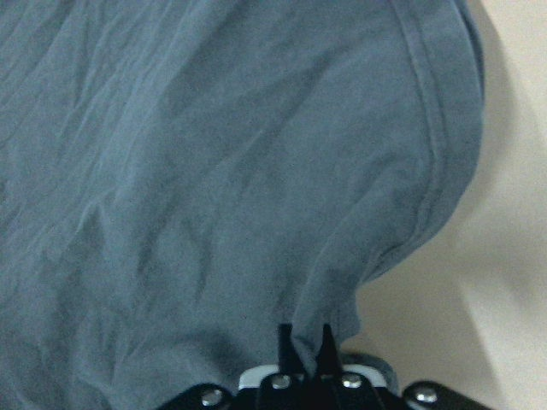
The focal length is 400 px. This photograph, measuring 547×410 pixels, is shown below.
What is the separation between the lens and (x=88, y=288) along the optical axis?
0.255m

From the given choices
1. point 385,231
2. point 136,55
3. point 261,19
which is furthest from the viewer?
point 136,55

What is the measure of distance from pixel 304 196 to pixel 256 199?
0.092 feet

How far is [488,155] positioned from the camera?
0.175 m

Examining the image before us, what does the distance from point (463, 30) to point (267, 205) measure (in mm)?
124

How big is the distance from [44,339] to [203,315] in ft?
0.431

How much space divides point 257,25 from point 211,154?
0.256 ft

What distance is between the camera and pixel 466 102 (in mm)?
173

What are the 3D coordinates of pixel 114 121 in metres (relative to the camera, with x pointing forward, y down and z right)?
(0.267, -0.055, -0.108)

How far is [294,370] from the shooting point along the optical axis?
12.1 cm

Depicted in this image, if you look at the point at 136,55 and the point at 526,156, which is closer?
the point at 526,156

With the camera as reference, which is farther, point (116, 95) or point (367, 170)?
point (116, 95)

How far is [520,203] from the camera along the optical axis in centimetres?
16.9

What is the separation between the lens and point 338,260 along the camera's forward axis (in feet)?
0.523

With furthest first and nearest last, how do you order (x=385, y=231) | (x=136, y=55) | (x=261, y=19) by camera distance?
1. (x=136, y=55)
2. (x=261, y=19)
3. (x=385, y=231)

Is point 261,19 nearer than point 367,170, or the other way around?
point 367,170

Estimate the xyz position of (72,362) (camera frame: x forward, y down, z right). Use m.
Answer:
(0.255, 0.103, -0.131)

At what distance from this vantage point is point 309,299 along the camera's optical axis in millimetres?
149

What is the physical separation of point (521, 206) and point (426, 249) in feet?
0.142

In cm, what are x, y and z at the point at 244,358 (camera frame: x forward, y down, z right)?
(19.4, 7.6, -1.5)

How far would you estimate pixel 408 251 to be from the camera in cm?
17.3

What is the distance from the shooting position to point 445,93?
17.6 centimetres

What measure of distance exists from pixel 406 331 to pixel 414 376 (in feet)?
0.064
